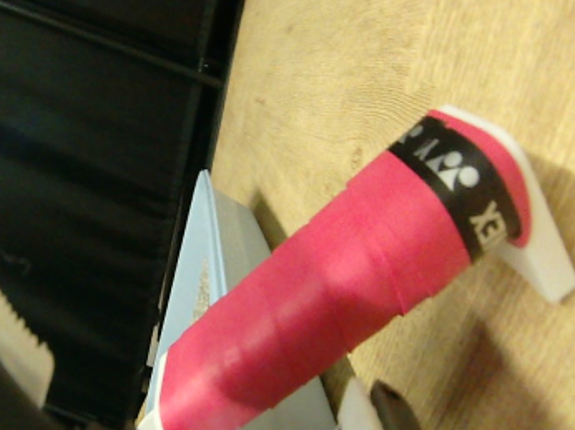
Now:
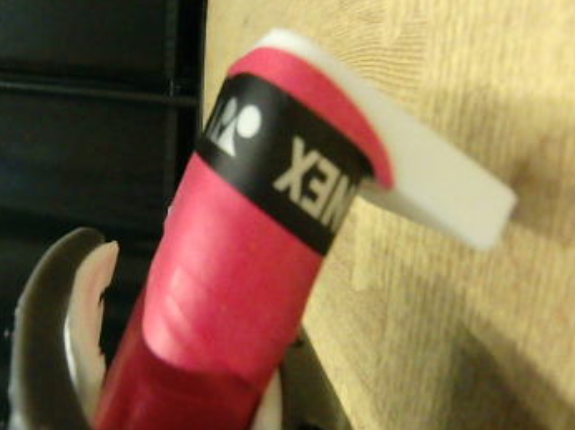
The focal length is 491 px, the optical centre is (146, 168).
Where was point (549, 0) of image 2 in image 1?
[498, 100]
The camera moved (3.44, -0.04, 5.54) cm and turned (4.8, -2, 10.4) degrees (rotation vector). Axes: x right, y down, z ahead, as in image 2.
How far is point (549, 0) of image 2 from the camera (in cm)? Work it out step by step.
In image 1: (498, 100)
Lens distortion: small
Without the rotation = (498, 100) rotated by (-4.8, 2, -10.4) degrees = (505, 76)
Shift in y = 76 − 0 = 76 px
Pixels from centre = 76 − 168 = -92 px
Depth = (focal length × move down − pixels from centre × move ahead) ÷ shift = (491 × (-0.04) − (-92) × 5.54) ÷ 76 = (-19.64 − (-509.68)) ÷ 76 = 490.04 ÷ 76 = 6.4 cm
